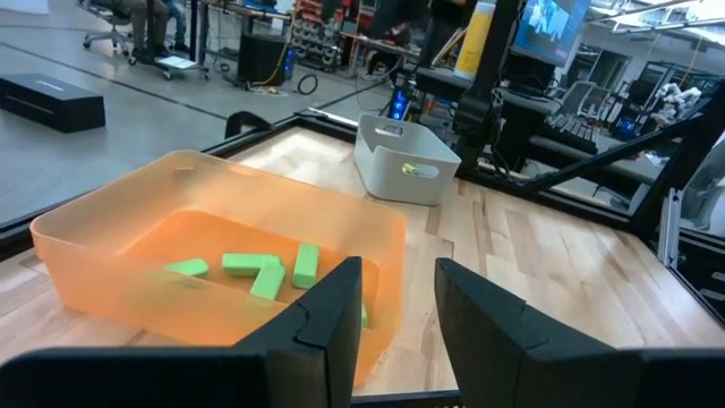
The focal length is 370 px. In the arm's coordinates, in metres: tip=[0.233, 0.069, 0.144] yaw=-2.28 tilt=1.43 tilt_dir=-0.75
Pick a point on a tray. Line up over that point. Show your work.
Tray: at (148, 245)
Where the gripper would land: below the image
Error right in the image ≈ -0.169 m
Error up in the image ≈ 0.183 m
Image right, in the arm's axes = (cos(yaw), sin(yaw)) = (cos(-2.28), sin(-2.28)) = (-0.651, -0.759)
Image up, in the arm's axes = (-sin(yaw), cos(yaw)) = (0.759, -0.651)
Move = error right * image right + error up * image up = -0.169 * (-0.651, -0.759) + 0.183 * (0.759, -0.651) = (0.249, 0.009) m
Target = tip + move = (0.233, 0.069) + (0.249, 0.009) = (0.482, 0.078) m
Length of the move = sqrt(0.249^2 + 0.009^2) = 0.249 m
Lined up before the move (within 0.02 m)? 0.249 >= 0.02, so no
